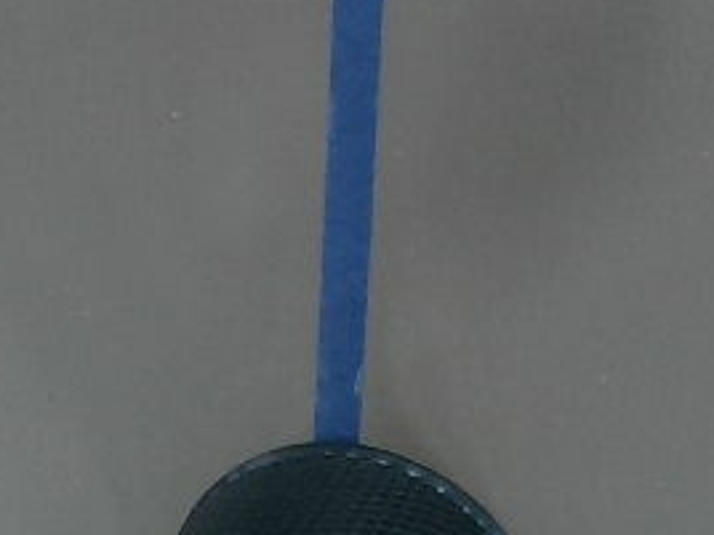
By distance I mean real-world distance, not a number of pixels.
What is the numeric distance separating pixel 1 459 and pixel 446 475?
0.338 feet

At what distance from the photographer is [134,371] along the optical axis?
267 mm

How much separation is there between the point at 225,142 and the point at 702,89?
0.092 m

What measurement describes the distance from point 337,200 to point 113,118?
51mm

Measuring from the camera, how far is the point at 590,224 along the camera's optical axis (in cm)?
23.8

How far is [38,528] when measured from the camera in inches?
11.06

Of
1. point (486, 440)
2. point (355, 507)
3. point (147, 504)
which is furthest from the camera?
point (147, 504)

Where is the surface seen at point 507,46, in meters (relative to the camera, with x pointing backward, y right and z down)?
(-0.235, 0.028, -0.042)

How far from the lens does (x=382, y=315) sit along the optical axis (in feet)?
0.825

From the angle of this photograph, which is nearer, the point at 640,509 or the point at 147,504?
the point at 640,509

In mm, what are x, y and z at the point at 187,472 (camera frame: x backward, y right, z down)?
(-268, -37, 45)

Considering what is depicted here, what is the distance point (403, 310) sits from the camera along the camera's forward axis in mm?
250

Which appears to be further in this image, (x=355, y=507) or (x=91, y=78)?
(x=91, y=78)

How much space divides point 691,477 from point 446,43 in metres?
0.096

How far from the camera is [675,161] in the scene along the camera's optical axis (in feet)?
0.762

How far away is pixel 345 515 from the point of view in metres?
0.228

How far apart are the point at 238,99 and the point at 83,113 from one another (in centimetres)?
3.5

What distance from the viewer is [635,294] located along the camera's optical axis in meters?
0.239

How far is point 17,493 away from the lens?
11.04 inches

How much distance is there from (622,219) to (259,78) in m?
0.076

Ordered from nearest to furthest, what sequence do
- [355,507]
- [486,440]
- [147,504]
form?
[355,507] → [486,440] → [147,504]

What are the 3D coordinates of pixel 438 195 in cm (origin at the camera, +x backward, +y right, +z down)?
(-24.4, 1.6, -1.4)
